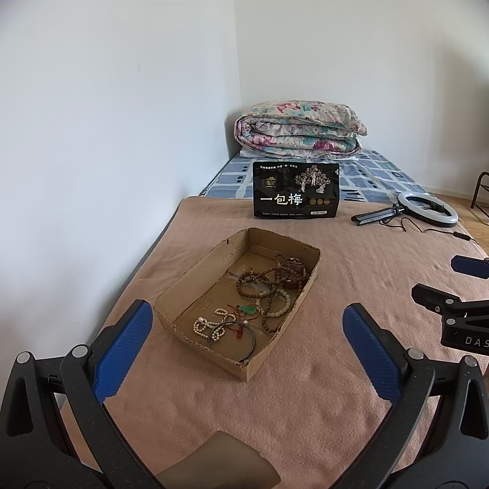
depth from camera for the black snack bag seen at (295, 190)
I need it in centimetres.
Around 59.2 cm.
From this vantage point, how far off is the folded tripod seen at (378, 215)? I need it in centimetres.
Depth: 58.8 cm.
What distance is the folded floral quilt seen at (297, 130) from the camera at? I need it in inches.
That's 45.0 in.
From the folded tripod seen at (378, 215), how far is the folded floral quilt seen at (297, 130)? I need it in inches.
Somewhere around 30.1 in.
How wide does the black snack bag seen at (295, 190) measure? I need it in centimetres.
Maybe 15.6 cm.
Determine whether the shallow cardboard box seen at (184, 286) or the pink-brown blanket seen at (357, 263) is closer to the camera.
That would be the shallow cardboard box.
